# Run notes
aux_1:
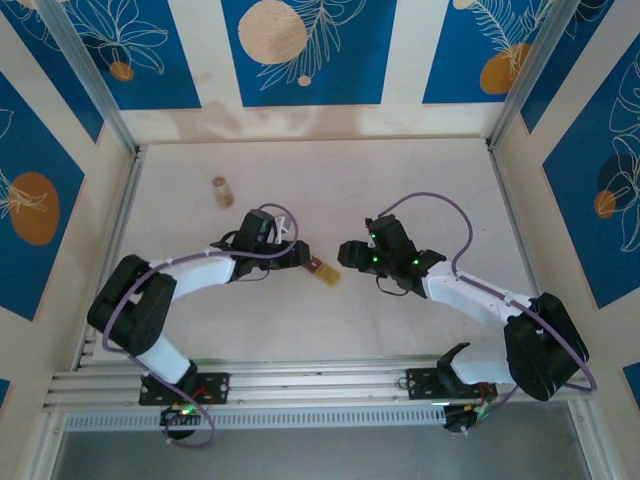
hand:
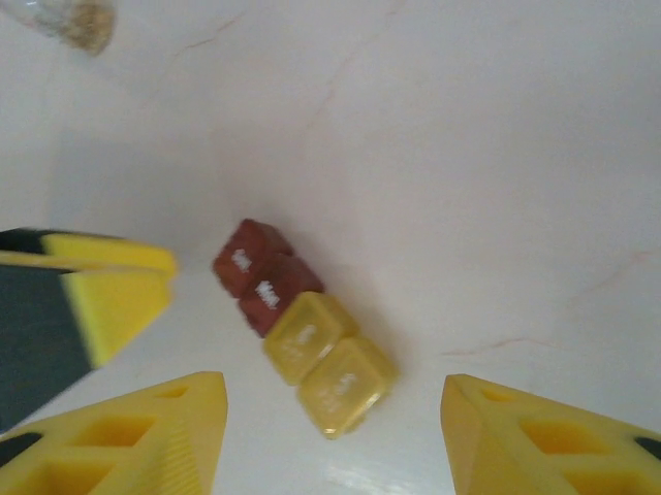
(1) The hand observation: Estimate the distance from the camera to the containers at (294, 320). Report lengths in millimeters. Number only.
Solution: 191
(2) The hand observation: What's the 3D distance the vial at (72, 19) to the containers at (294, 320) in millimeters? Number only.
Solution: 343
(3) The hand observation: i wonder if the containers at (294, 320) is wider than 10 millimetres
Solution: yep
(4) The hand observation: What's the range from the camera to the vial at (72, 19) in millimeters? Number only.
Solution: 345
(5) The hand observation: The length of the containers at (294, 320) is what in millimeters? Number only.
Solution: 43
